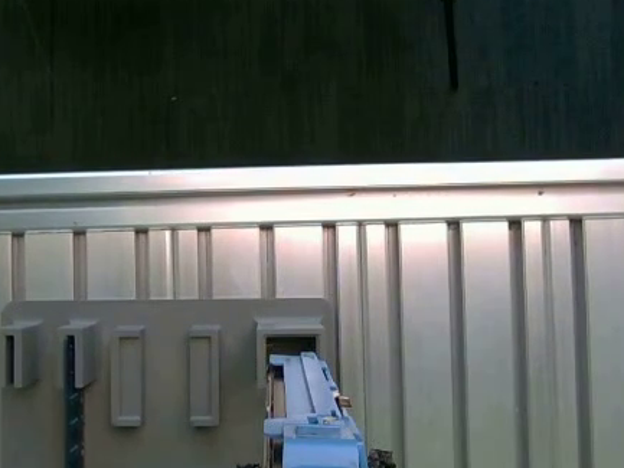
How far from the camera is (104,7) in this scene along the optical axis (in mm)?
1178

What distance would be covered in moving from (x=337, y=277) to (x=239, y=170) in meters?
0.092

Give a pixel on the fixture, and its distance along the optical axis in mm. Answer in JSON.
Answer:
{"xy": [162, 402], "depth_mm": 340}

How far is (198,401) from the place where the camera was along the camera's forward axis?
13.30 inches

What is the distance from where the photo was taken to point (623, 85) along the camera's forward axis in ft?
4.119

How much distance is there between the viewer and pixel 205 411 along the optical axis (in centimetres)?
33.8

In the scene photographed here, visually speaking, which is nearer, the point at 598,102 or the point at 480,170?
the point at 480,170

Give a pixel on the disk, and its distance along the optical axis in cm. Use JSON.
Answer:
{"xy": [312, 438], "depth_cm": 13.8}

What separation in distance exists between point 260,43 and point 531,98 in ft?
1.909

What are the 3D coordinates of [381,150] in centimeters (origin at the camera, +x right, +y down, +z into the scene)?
(14.2, -17.3, 120.1)

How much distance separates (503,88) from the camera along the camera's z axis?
123.3 cm

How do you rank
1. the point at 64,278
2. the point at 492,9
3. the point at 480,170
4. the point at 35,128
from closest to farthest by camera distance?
1. the point at 64,278
2. the point at 480,170
3. the point at 35,128
4. the point at 492,9

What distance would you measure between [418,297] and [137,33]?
1030mm

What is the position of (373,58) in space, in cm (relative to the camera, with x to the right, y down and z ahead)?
(12.8, -36.7, 121.2)

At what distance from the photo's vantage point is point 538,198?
14.80 inches

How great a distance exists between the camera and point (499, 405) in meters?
0.365

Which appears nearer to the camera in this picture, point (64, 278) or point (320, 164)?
point (64, 278)

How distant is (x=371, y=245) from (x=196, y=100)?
35.63 inches

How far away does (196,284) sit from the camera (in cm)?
35.5
